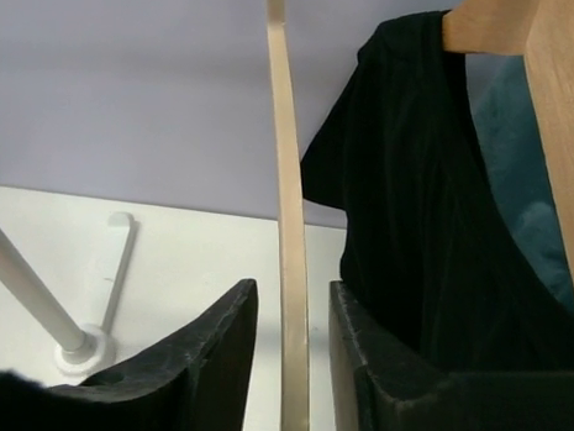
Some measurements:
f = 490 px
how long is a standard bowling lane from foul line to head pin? It's 60 feet, or about 18.3 metres.
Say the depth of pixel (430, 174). 26.9 cm
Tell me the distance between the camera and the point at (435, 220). 26.8 cm
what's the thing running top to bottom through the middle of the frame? a thin, light wooden strip
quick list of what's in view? wooden pieces, dark cloth, teal cloth, white pole and base, gripper fingers
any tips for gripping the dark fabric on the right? pinch a fold gently, avoid snagging
